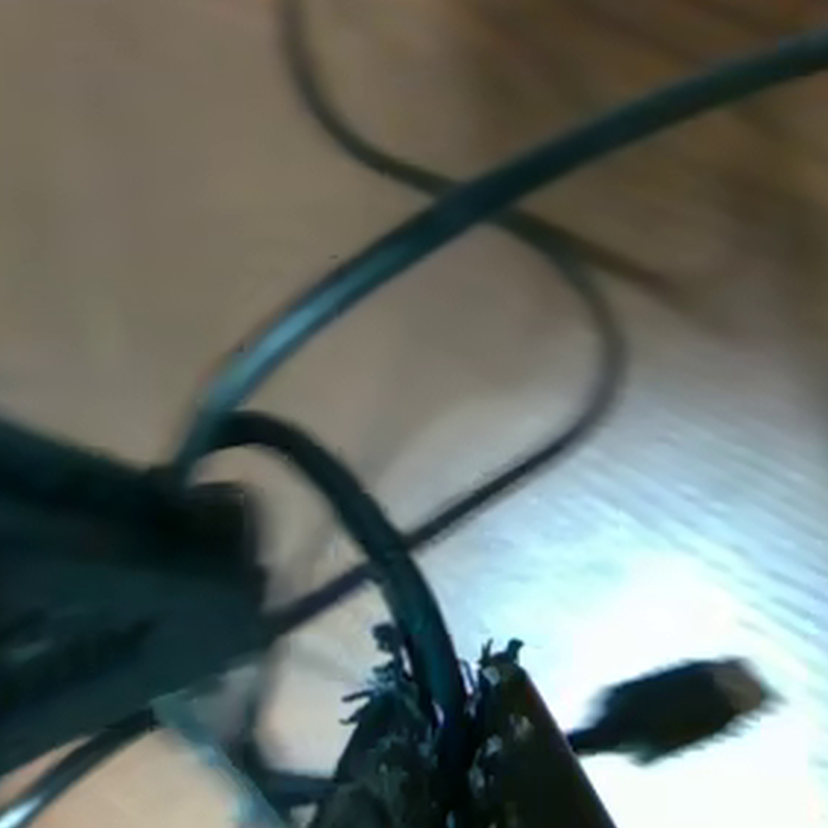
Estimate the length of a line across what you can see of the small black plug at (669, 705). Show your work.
Physical span ≈ 2.1 cm
Edges: (656, 671), (686, 751)
Apparent span = √((686 - 656)² + (751 - 671)²) = 85 px
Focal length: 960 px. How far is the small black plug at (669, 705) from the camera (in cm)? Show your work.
Distance = focal length × physical span / apparent span = 960 × 2.1 / 85 = 23.7 cm
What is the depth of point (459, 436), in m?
0.279
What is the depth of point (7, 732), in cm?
12.3
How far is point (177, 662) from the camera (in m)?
0.132
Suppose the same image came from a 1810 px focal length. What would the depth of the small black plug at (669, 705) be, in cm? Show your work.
Distance = focal length × physical span / apparent span = 1810 × 2.1 / 85 = 44.7 cm
